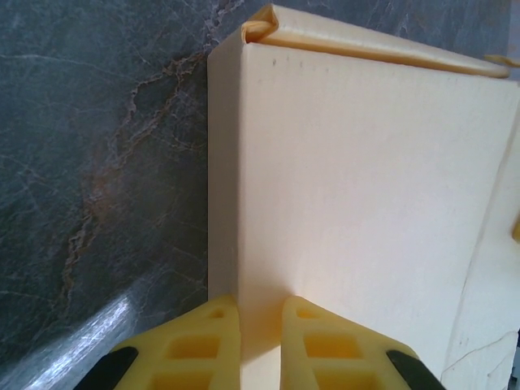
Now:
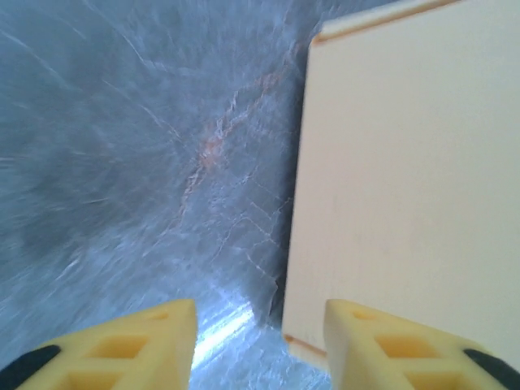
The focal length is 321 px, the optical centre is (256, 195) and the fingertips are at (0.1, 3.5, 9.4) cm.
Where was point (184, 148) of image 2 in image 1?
[55, 194]
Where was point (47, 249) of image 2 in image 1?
out of view
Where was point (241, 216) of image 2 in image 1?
[161, 271]
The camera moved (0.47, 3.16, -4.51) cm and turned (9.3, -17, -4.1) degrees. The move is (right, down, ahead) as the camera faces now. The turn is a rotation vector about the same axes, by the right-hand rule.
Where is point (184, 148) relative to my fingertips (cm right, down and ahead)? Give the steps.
Same point in image 1: (55, 194)
Lens distortion: small
With the camera's turn undone = (55, 194) rotated by (-9.3, 17, 4.1) degrees = (167, 234)
Parallax in y = 234 - 148 = 86 px
Pixels from centre = 234 - 195 = 39 px
Depth = (focal length · move down - pixels from centre · move ahead) / parallax = (321 · 3.16 - 39 · (-4.51)) / 86 = (1014.36 - (-175.89)) / 86 = 1190.25 / 86 = 13.8 cm
Right of the camera = (x - centre x) · depth / focal length = (184 - 256) · 13.8 / 321 = -3.1 cm
Down from the camera = (y - centre y) · depth / focal length = (148 - 195) · 13.8 / 321 = -2.0 cm
From the fingertips = (right, down, depth) - fingertips = (-3.1, -2.0, 13.8) - (0.1, 3.5, 9.4) = (-3.2, -5.5, 4.4) cm
If I closed now, would that point be between the fingertips? no
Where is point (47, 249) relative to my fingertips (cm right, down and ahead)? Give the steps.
Same point in image 1: out of view, so can't triangulate
Depth by eye ≈ 11.6 cm
Right of the camera = (x - centre x) · depth / focal length = (47 - 256) · 11.6 / 321 = -7.6 cm
Down from the camera = (y - centre y) · depth / focal length = (249 - 195) · 11.6 / 321 = 2.0 cm
From the fingertips = (right, down, depth) - fingertips = (-7.6, 2.0, 11.6) - (0.1, 3.5, 9.4) = (-7.7, -1.5, 2.2) cm
If I closed now, would that point be between the fingertips? no
